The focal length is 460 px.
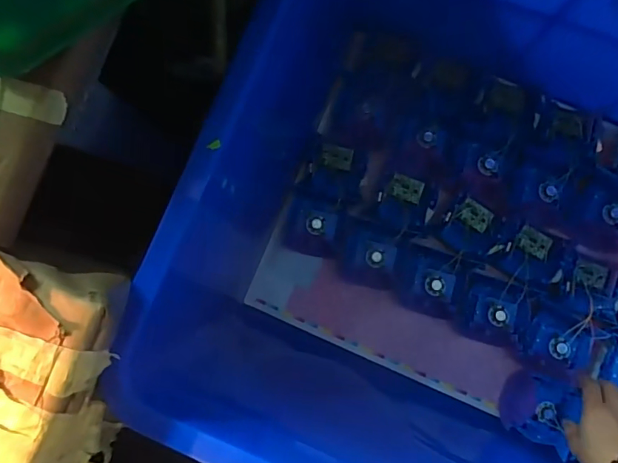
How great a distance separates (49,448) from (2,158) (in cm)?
15.7

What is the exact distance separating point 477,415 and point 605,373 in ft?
0.56

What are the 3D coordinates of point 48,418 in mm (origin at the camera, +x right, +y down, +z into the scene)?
(-136, 97, 242)

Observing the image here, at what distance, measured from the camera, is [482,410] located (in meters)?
0.60

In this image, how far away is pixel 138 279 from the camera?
300 mm

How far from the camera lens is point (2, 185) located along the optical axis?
0.800 feet

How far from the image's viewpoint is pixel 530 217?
595 millimetres

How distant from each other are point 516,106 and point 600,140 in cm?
11.8

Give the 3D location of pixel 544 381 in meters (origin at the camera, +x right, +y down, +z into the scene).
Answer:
(0.300, 0.191, 0.582)

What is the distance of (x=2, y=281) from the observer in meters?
0.24

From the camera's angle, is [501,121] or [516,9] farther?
[501,121]

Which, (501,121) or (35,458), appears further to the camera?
(501,121)

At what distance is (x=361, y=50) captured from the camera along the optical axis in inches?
24.90

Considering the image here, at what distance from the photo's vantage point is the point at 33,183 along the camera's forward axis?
0.834 ft

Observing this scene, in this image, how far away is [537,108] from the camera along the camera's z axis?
23.95 inches

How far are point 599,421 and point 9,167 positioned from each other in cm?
56.5

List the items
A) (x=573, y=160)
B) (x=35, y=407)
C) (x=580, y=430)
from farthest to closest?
(x=573, y=160) → (x=580, y=430) → (x=35, y=407)

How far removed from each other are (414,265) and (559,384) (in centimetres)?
23.4

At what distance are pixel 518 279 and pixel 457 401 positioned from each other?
0.18 metres

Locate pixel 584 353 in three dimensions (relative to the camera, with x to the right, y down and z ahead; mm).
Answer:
(347, 153, 576)

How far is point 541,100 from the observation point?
61.5cm

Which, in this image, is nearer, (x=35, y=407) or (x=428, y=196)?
(x=35, y=407)

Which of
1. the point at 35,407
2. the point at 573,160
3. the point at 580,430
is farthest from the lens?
the point at 573,160
